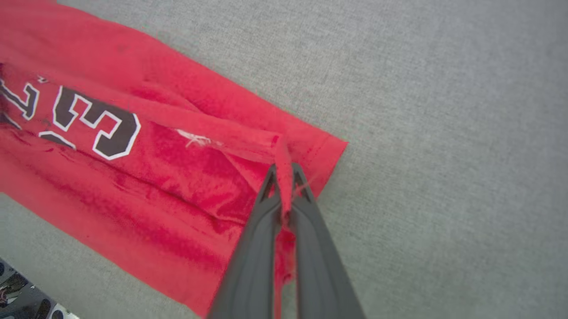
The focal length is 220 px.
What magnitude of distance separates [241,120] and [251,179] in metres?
0.043

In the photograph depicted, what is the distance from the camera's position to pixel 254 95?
0.520 feet

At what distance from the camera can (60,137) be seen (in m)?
0.166

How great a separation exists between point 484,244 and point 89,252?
284 millimetres

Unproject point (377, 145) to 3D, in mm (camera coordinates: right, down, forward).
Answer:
(67, -8, 151)

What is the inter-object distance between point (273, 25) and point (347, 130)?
0.338 ft

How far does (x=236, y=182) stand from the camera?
0.486ft

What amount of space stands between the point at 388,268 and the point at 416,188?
57 mm

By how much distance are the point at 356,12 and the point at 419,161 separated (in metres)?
0.127

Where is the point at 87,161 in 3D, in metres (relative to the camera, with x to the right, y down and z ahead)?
(-0.149, 0.004, 0.162)

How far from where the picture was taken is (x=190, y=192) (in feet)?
0.494

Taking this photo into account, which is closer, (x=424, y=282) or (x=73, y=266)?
(x=424, y=282)

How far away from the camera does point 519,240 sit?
0.138 metres

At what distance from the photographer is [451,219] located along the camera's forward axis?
14.2cm

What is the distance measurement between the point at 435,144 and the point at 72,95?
0.281 meters

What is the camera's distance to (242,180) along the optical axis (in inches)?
5.84

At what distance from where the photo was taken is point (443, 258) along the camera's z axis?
0.455 ft

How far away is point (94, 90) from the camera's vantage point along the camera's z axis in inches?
6.37

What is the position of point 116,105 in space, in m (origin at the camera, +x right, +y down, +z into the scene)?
(-0.124, -0.039, 0.160)
